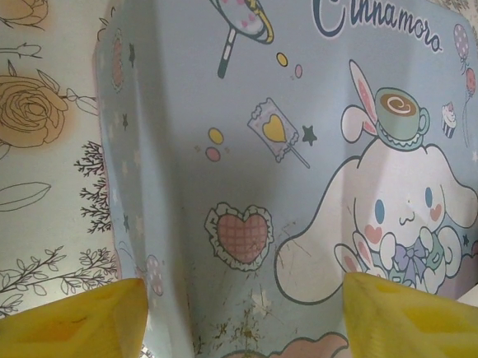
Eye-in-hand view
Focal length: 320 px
The distance from the gripper fingertips to the white cartoon dog is what?
A) 14 centimetres
B) 6 centimetres
C) 9 centimetres
B
